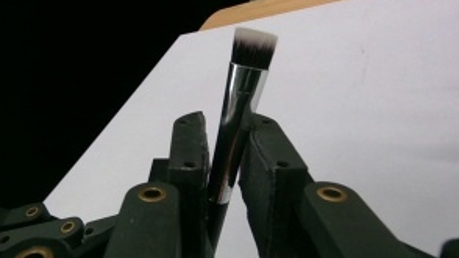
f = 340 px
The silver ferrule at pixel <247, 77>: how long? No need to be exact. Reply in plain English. 0.04 metres, roughly.
